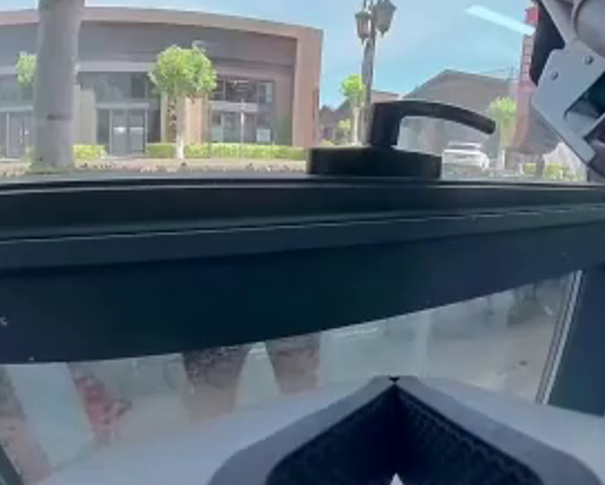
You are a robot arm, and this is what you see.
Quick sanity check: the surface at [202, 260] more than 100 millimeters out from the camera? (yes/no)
Yes.
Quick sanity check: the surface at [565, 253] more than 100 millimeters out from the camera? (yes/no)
Yes.
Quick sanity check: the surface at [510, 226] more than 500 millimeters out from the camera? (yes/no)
No.
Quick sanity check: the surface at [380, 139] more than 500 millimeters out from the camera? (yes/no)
No.
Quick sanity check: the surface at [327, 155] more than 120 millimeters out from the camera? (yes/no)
Yes.
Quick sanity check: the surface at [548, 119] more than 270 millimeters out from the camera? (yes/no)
No.
